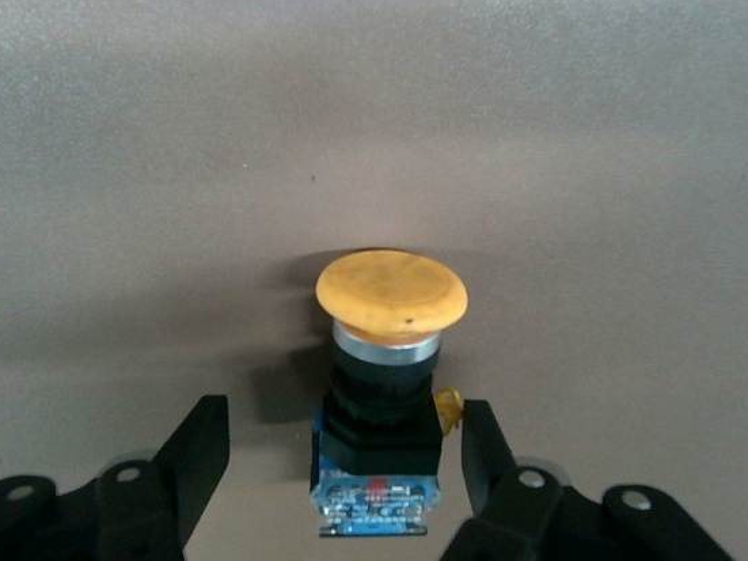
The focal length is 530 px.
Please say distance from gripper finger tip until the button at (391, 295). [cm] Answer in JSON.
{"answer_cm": 6.2}
